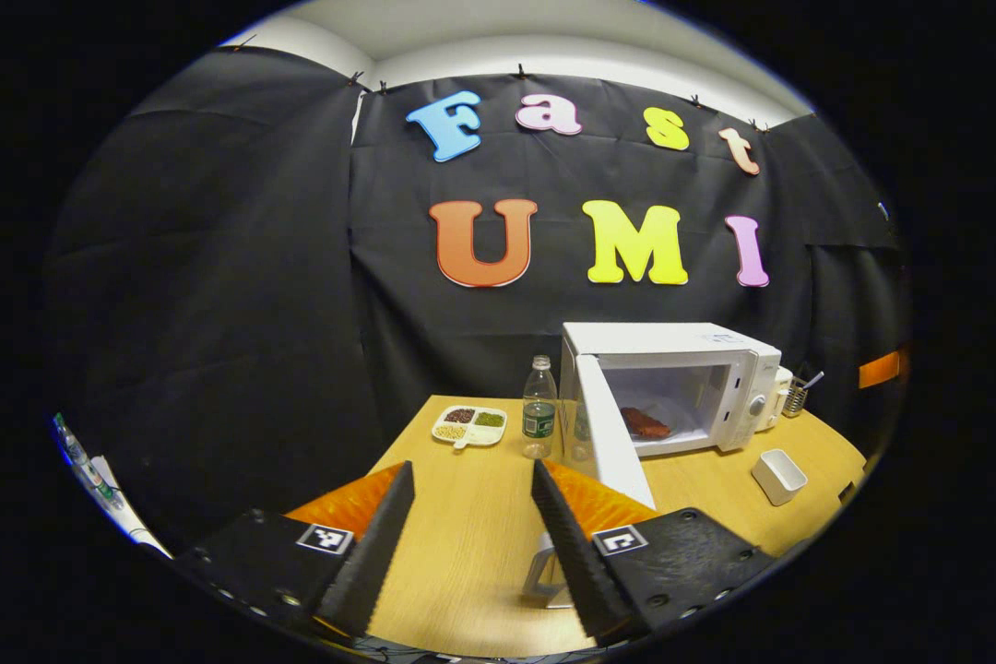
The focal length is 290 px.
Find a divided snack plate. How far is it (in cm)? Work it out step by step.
Position in the image: (458, 430)
Endpoints: (432, 427), (504, 427)
Size in the image = 504 − 432 = 72 px
Physical size ≈ 15.8 cm
Distance from the camera = focal length × physical size / size in the image = 290 × 15.8 / 72 = 63.6 cm
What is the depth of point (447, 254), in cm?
81.7
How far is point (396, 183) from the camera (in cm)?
77.3
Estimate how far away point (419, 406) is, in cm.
89.8
